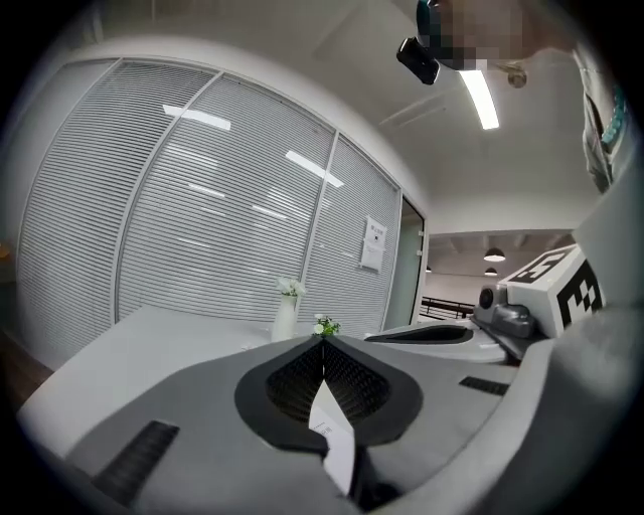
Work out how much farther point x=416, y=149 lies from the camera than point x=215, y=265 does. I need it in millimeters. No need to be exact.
1345 mm
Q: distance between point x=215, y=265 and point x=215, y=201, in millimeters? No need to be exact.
360 mm
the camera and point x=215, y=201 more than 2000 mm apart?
No
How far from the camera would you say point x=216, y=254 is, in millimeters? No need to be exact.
744 mm
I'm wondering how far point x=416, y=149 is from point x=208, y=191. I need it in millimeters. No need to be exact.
3086 mm
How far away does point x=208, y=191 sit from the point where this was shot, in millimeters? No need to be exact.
699 mm
